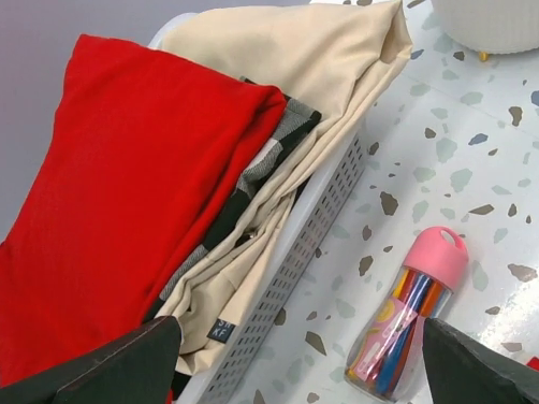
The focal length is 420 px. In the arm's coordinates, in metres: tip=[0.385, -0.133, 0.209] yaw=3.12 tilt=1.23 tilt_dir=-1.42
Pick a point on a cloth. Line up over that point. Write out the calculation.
Cloth: pixel (157, 132)
Spot straight below the gripper: (412, 366)
Offset right in the picture ≈ -0.124 m
Offset up in the picture ≈ 0.141 m
Picture right, in the arm's axes = (cos(yaw), sin(yaw)) = (cos(3.12), sin(3.12)) = (-1.000, 0.022)
Picture up, in the arm's axes = (-sin(yaw), cos(yaw)) = (-0.022, -1.000)
Move = offset right × picture right + offset up × picture up = -0.124 × (-1.000, 0.022) + 0.141 × (-0.022, -1.000) = (0.121, -0.144) m
Goal = tip + move = (0.385, -0.133) + (0.121, -0.144) = (0.506, -0.277) m
Distance to move = √(0.121² + (-0.144)²) = 0.188 m
Lined up to begin with (within 0.02 m)? 0.188 ≥ 0.02, so no
